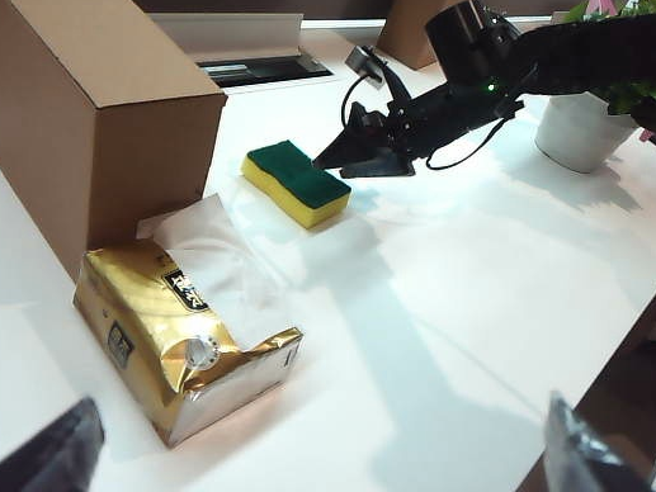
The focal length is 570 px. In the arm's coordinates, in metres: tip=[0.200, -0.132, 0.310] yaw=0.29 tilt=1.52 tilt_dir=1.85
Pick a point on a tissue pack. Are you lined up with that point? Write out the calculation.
Tissue pack: at (182, 364)
Spot straight below the gripper: below the image
Offset right in the image ≈ -0.053 m
Offset up in the image ≈ 0.189 m
Image right, in the arm's axes = (cos(yaw), sin(yaw)) = (cos(0.29), sin(0.29)) = (0.958, 0.286)
Image up, in the arm's axes = (-sin(yaw), cos(yaw)) = (-0.286, 0.958)
Move = offset right · image right + offset up · image up = -0.053 · (0.958, 0.286) + 0.189 · (-0.286, 0.958) = (-0.105, 0.166) m
Goal = tip + move = (0.200, -0.132) + (-0.105, 0.166) = (0.095, 0.034) m
Length of the move = √((-0.105)² + 0.166²) = 0.196 m
Lined up (within 0.02 m)? 0.196 ≥ 0.02, so no
